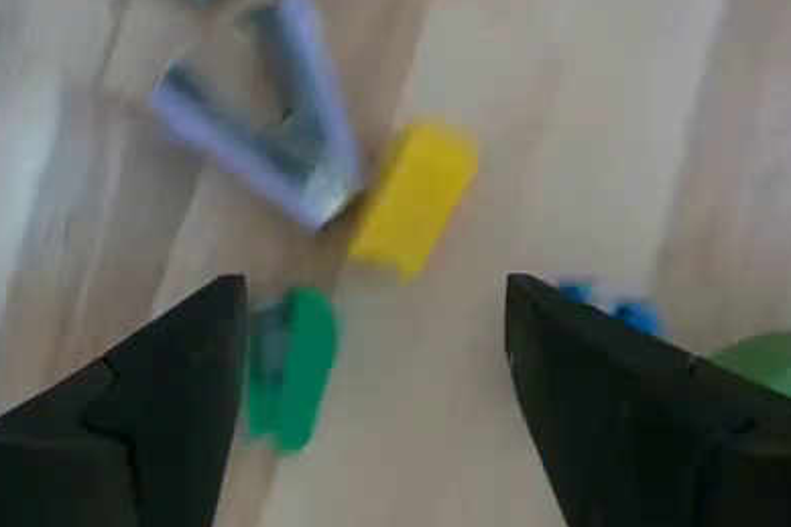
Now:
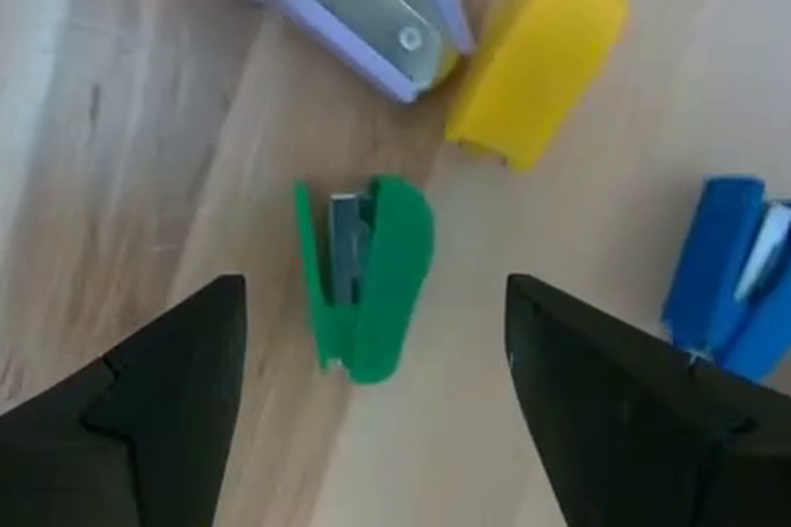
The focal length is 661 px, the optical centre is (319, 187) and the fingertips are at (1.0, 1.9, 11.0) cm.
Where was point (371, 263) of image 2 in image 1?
[289, 356]
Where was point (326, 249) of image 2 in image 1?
[255, 344]
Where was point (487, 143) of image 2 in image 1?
[378, 257]
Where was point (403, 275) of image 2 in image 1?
[315, 365]
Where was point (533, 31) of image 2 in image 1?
[408, 176]
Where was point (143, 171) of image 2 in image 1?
[106, 283]
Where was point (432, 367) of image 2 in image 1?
[343, 437]
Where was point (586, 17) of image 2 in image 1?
[446, 165]
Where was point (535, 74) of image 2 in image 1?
[411, 207]
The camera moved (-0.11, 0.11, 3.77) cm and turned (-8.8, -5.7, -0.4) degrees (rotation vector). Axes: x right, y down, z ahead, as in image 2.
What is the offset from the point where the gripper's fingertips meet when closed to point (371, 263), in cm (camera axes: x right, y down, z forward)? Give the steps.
Same point in image 1: (289, 356)
Lens distortion: small
Corrected for the turn = (289, 356) rotated by (8.8, 5.7, 0.4) degrees = (354, 251)
Disparity in x = 354 - 371 = -17 px
Pixels from centre = 354 - 319 = 35 px
Depth = (focal length · move right - pixels from centre · move ahead) / disparity = (661 · (-0.11) - 35 · 3.77) / (-17) = (-72.71 - 131.95) / (-17) = -204.66 / (-17) = 12.0 cm
Right of the camera = (x - centre x) · depth / focal length = (371 - 319) · 12.0 / 661 = 0.9 cm
Down from the camera = (y - centre y) · depth / focal length = (263 - 187) · 12.0 / 661 = 1.4 cm
From the fingertips = (right, down, depth) - fingertips = (0.9, 1.4, 12.0) - (1.0, 1.9, 11.0) = (-0.1, -0.5, 1.0) cm
Between the fingers? maybe
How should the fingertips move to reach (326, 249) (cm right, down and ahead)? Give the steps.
Same point in image 1: (255, 344)
Lens distortion: small
Corrected for the turn = (255, 344) rotated by (8.8, 5.7, 0.4) degrees = (321, 239)
Disparity in y = 239 - 249 = -10 px
Pixels from centre = 239 - 187 = 52 px
Depth = (focal length · move down - pixels from centre · move ahead) / disparity = (661 · 0.11 - 52 · 3.77) / (-10) = (72.71 - 196.04) / (-10) = -123.33 / (-10) = 12.3 cm
Right of the camera = (x - centre x) · depth / focal length = (326 - 319) · 12.3 / 661 = 0.1 cm
Down from the camera = (y - centre y) · depth / focal length = (249 - 187) · 12.3 / 661 = 1.2 cm
From the fingertips = (right, down, depth) - fingertips = (0.1, 1.2, 12.3) - (1.0, 1.9, 11.0) = (-0.9, -0.7, 1.3) cm
Between the fingers? no
